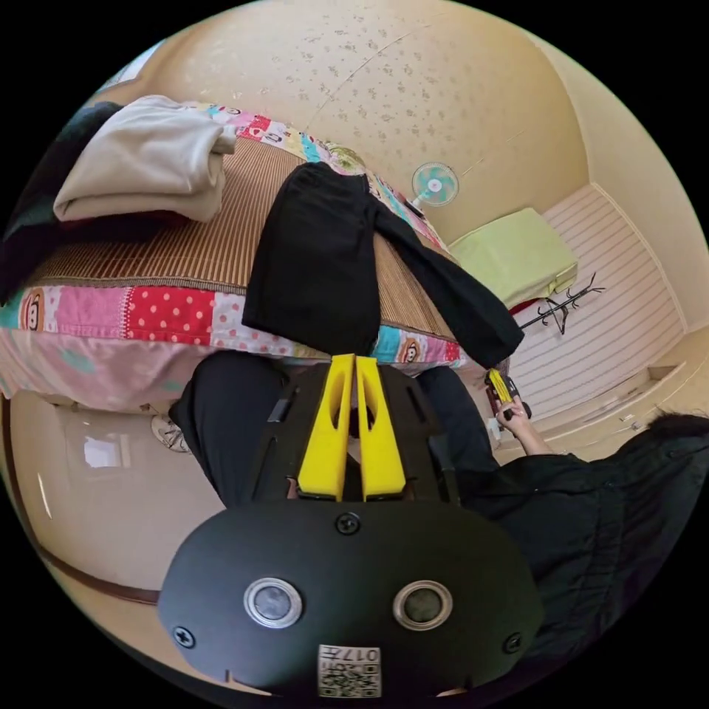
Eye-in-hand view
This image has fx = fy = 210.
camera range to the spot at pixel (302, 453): 7.0 cm
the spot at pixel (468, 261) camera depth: 211.7 cm
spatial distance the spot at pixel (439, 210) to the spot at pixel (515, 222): 98.7 cm
